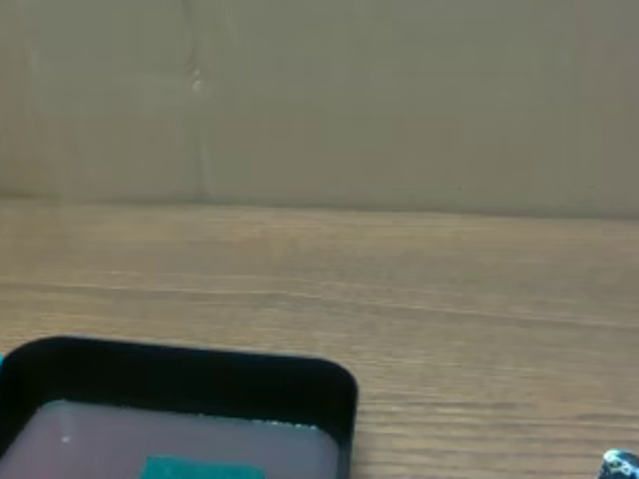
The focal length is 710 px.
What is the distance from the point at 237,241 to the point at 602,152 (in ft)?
0.986

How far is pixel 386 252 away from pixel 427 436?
0.206 m

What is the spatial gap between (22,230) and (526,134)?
431 millimetres

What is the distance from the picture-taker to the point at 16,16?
58.3cm

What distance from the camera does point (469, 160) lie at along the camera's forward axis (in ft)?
1.983

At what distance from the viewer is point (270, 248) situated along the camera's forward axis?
0.567 m

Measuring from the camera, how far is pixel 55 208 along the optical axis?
0.639m

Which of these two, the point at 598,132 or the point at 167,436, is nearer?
the point at 167,436

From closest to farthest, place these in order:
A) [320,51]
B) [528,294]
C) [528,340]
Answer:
[528,340] → [528,294] → [320,51]

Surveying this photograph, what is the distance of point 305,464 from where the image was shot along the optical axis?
348mm

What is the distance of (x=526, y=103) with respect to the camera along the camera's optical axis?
0.576 m

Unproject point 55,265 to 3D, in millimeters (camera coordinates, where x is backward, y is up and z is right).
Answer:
(-540, -21, -207)

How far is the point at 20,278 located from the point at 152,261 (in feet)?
0.330

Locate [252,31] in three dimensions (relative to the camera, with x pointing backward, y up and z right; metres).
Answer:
(-0.571, 0.169, -0.055)

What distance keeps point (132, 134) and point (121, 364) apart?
0.304m

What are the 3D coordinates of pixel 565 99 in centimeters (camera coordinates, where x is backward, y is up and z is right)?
(-57.1, 10.9, 18.9)

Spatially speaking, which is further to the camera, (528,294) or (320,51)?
(320,51)

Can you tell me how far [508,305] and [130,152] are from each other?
1.156 feet

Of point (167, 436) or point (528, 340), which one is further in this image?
point (528, 340)

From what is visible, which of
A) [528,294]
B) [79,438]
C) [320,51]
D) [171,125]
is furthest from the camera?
[171,125]

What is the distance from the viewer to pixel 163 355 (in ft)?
1.208

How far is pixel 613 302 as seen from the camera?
19.37 inches

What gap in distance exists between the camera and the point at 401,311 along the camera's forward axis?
48.2 cm
